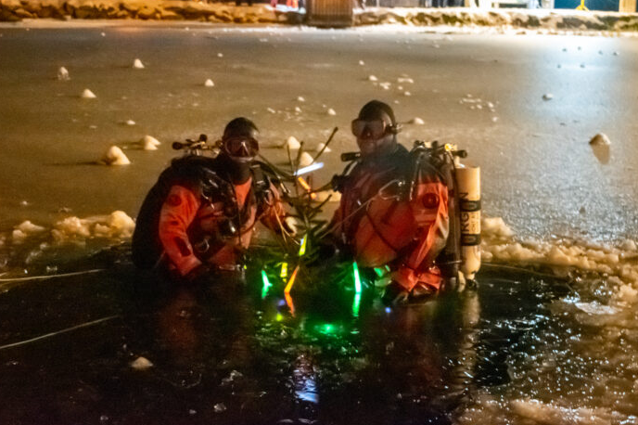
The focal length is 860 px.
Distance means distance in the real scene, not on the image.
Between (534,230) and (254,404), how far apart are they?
9.17 ft

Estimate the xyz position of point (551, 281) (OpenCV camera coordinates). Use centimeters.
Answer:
(120, 36, 446)

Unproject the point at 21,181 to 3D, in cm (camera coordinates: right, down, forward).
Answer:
(-221, -23, 639)

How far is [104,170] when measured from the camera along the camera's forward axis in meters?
6.71

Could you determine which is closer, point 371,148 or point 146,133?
point 371,148

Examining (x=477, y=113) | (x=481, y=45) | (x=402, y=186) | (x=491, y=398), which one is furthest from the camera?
(x=481, y=45)

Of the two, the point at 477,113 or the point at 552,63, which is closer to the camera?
the point at 477,113

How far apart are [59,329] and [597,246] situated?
3048mm

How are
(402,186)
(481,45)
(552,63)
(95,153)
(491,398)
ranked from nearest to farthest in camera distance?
(491,398) → (402,186) → (95,153) → (552,63) → (481,45)

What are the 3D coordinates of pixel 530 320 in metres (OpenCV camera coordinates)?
(0.97, 0.49, 3.95)

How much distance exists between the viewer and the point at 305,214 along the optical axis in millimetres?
4254

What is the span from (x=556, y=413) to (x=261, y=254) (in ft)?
6.39

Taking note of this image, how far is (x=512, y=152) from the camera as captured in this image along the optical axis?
7.63m

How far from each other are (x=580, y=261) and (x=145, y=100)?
21.2 ft

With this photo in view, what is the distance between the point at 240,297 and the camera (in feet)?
13.6

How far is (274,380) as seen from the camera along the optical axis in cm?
328

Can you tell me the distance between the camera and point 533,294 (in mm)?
4271

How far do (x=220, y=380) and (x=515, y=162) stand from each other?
4560mm

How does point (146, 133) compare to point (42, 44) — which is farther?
point (42, 44)

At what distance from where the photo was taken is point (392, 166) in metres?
4.00

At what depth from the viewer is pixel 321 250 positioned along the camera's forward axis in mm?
4300

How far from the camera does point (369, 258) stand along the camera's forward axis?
4094mm

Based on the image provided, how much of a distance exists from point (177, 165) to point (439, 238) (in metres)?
1.29
